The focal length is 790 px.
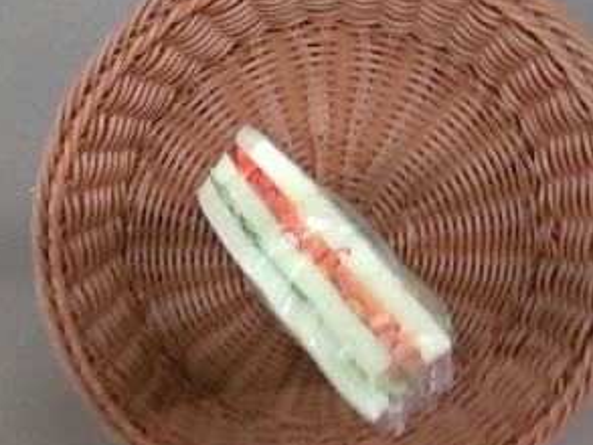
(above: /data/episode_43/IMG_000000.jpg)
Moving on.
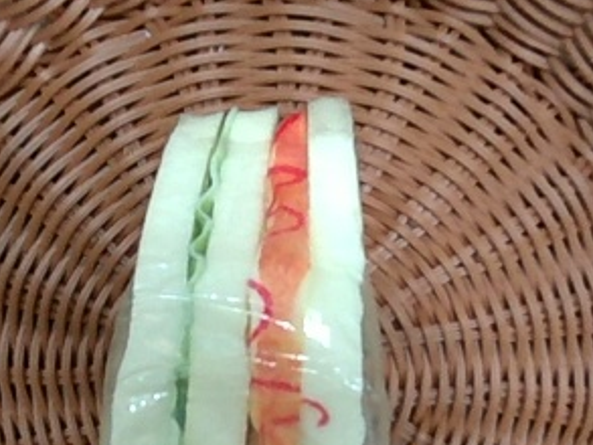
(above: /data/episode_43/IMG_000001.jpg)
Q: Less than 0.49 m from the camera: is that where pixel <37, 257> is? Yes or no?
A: yes
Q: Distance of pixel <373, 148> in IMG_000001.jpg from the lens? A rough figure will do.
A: ~0.22 m
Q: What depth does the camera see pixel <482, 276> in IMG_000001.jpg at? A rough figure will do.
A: ~0.22 m
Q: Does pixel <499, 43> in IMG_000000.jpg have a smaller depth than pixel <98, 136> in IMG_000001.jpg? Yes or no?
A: no
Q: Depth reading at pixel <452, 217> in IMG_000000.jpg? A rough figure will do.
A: ~0.41 m
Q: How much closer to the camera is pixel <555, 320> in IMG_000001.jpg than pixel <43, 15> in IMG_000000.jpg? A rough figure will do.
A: 0.18 m
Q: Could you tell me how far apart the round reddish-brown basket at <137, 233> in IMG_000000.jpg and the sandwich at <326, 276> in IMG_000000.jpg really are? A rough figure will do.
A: ~0.12 m
